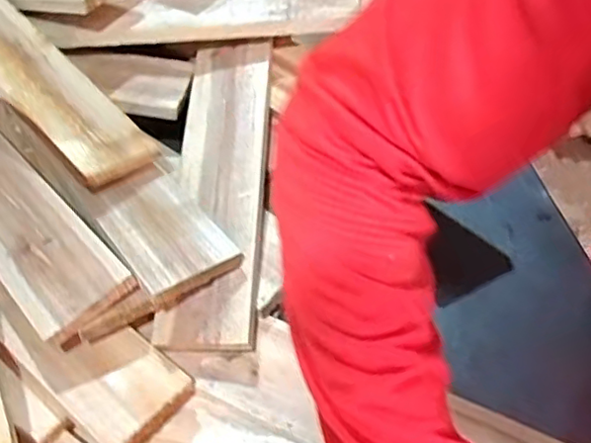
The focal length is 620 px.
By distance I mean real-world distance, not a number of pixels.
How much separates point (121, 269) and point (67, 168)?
0.12m

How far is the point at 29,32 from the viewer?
60.7 centimetres

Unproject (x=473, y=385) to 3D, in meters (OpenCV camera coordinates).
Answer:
(0.145, 0.134, 0.530)

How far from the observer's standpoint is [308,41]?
63.9 centimetres

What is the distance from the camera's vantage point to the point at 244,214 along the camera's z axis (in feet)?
1.73

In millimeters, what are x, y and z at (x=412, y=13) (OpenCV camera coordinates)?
(48, -86, 264)

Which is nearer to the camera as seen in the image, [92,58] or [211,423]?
[211,423]

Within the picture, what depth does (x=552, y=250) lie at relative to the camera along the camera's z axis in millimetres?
569

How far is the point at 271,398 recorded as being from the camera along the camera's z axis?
467 mm

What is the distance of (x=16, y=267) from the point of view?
47.7cm

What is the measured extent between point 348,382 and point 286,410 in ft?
0.58

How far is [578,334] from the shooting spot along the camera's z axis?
0.55 metres

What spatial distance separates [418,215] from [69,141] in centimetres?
32.6

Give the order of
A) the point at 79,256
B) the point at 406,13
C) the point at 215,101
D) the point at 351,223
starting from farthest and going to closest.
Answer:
the point at 215,101 → the point at 79,256 → the point at 351,223 → the point at 406,13

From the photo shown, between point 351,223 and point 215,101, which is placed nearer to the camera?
point 351,223

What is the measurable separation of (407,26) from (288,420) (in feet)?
0.98

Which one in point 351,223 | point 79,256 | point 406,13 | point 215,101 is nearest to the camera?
point 406,13

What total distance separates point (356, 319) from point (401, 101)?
0.10m

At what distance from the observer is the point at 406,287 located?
12.23 inches

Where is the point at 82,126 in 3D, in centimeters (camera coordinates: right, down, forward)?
(-18.7, -8.4, 53.2)

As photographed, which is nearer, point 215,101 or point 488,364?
point 488,364

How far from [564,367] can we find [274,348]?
0.24m

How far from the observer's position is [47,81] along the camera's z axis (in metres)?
0.56
